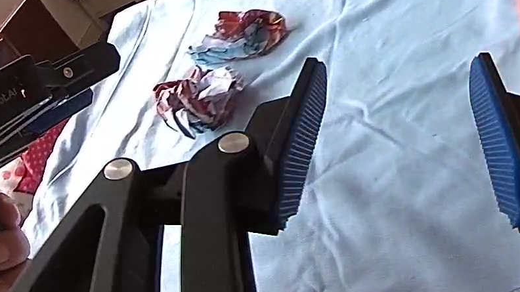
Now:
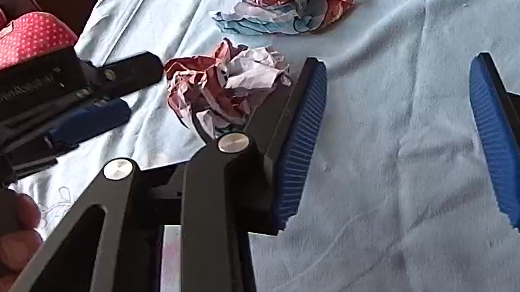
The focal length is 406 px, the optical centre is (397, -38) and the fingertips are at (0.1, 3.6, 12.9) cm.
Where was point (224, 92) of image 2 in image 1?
[196, 99]
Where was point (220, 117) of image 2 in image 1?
[192, 115]
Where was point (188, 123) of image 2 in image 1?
[172, 123]
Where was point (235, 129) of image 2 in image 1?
[205, 125]
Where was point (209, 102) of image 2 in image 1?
[184, 103]
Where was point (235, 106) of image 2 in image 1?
[204, 108]
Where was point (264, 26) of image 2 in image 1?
[224, 53]
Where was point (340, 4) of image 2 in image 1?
[277, 31]
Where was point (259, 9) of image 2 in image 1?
[219, 41]
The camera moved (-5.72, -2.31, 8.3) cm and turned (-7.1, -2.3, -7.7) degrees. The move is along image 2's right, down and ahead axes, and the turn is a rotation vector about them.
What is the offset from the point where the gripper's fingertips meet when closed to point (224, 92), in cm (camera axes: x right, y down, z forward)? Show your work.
In image 1: (196, 99)
Lens distortion: large, but it has little effect on this depth
Without the rotation = (196, 99) rotated by (7.1, 2.3, 7.7) degrees = (209, 18)
Disparity in y = 18 - 92 = -74 px
Pixels from centre = 18 - (-38) = 56 px
Depth = (focal length × move down - pixels from centre × move ahead) / disparity = (406 × (-2.31) - 56 × 8.3) / (-74) = (-937.86 - 464.8) / (-74) = -1402.66 / (-74) = 19.0 cm
Right of the camera ≈ -9.0 cm
Down from the camera ≈ 6.7 cm
Offset = (right, down, depth) - fingertips = (-9.0, 6.7, 19.0) - (0.1, 3.6, 12.9) = (-9.1, 3.1, 6.1) cm
Is that point where the fingertips would close? no
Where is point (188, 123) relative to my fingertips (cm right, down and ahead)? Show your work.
In image 1: (172, 123)
Lens distortion: large, but it has little effect on this depth
Without the rotation = (172, 123) rotated by (7.1, 2.3, 7.7) degrees = (185, 36)
Disparity in y = 36 - 123 = -87 px
Pixels from centre = 36 - (-38) = 74 px
Depth = (focal length × move down - pixels from centre × move ahead) / disparity = (406 × (-2.31) - 74 × 8.3) / (-87) = (-937.86 - 614.2) / (-87) = -1552.06 / (-87) = 17.8 cm
Right of the camera ≈ -10.8 cm
Down from the camera ≈ 8.3 cm
Offset = (right, down, depth) - fingertips = (-10.8, 8.3, 17.8) - (0.1, 3.6, 12.9) = (-10.9, 4.7, 4.9) cm
Is that point where the fingertips would close? no
